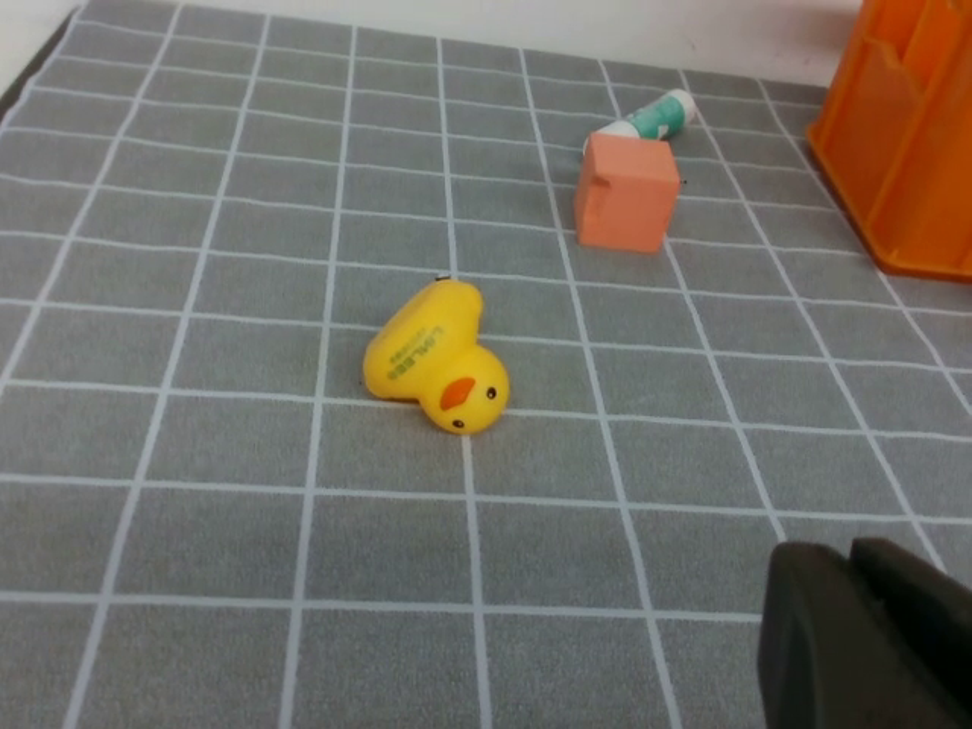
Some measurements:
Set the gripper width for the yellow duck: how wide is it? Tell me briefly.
The yellow duck: about 45 mm.
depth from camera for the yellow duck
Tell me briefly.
295 mm or so.
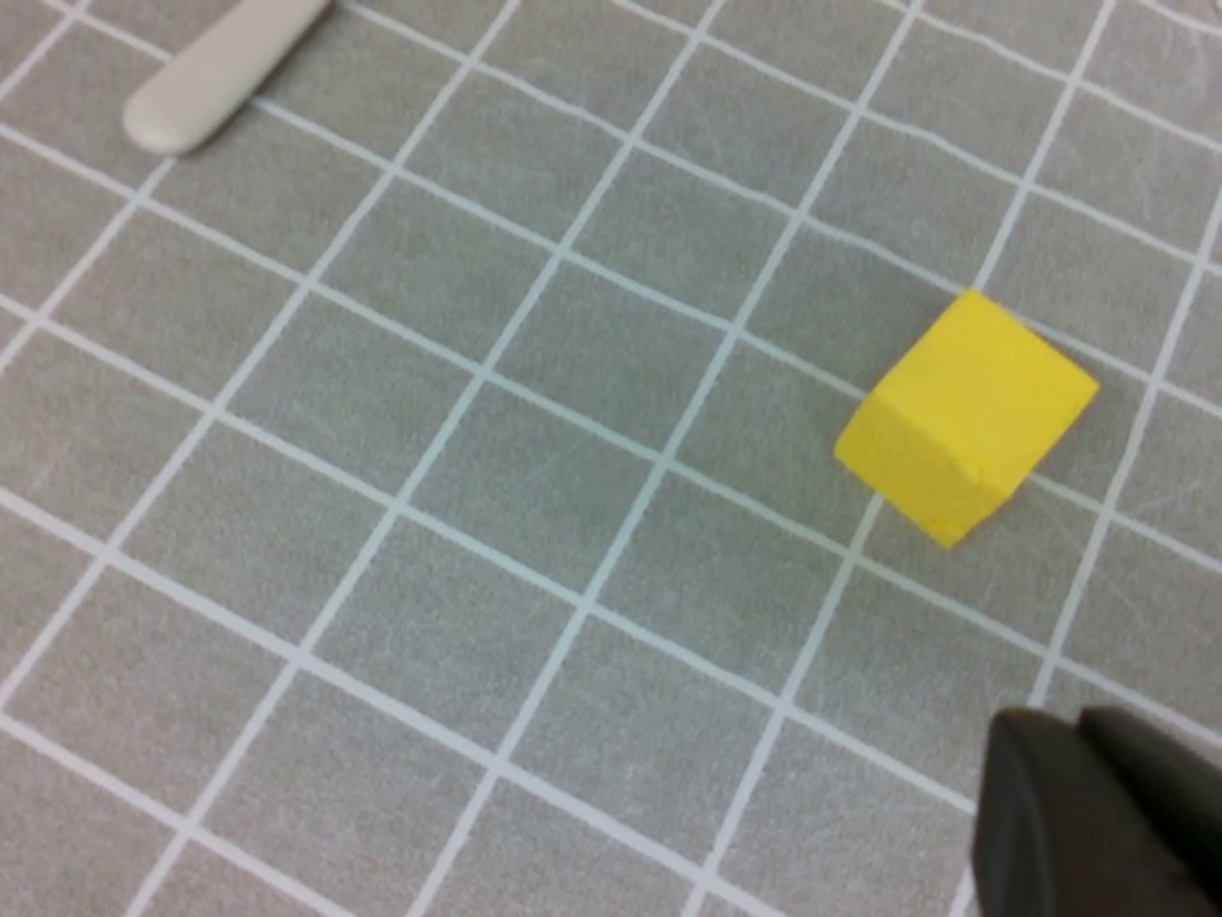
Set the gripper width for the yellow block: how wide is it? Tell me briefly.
The yellow block: about 47 mm.
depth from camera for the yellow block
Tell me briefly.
239 mm or so.
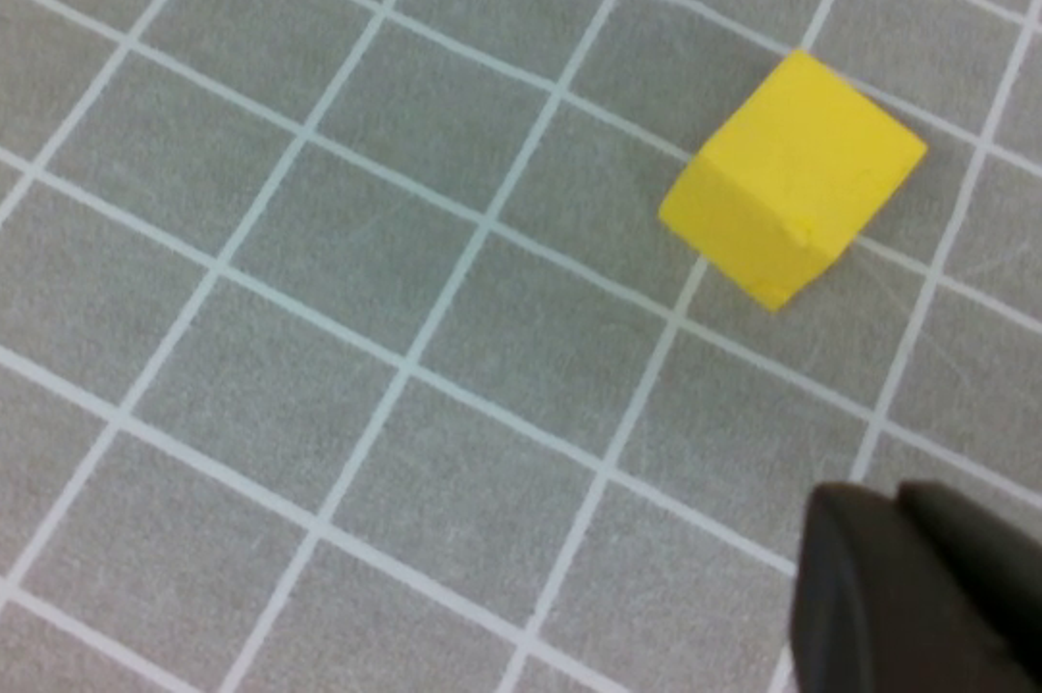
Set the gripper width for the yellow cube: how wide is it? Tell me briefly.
The yellow cube: about 48 mm.
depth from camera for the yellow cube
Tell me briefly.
239 mm or so.
